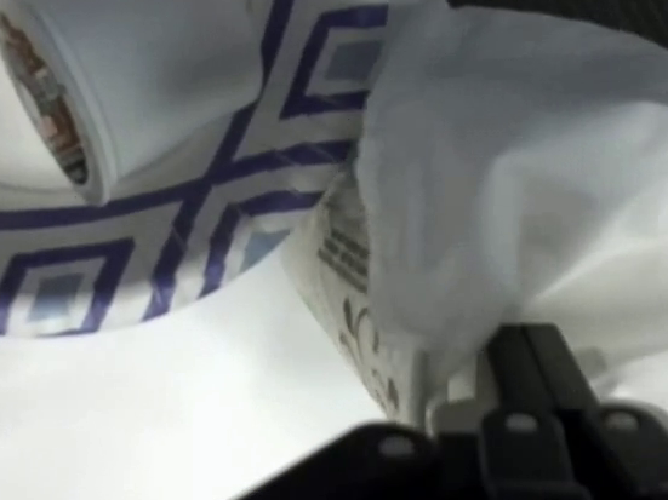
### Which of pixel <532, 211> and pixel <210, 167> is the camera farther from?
Pixel <210, 167>.

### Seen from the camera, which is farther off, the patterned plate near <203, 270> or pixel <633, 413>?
The patterned plate near <203, 270>.

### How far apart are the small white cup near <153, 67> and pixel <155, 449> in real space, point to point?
11.7 cm.

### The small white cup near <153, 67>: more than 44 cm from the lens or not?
No.

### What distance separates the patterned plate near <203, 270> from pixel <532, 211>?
8.0 cm.

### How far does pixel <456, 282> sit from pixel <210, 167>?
8.3 cm.

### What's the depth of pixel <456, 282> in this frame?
16.7 cm.

